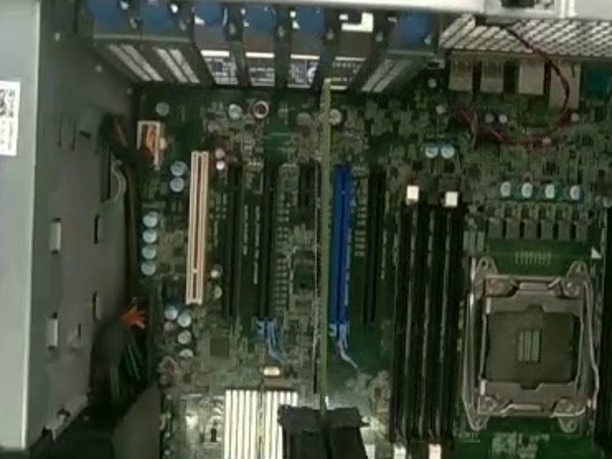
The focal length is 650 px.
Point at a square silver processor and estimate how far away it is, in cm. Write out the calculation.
Position in the image: (531, 354)
Opposite edges: (529, 416), (532, 275)
Size in the image = sqrt((532 - 529)^2 + (416 - 275)^2) = 141 px
Real size ≈ 8.3 cm
Depth = focal length * real size / size in the image = 650 * 8.3 / 141 = 38.3 cm
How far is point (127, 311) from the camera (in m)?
0.345
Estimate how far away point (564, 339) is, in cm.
38.3
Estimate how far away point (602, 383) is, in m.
0.385
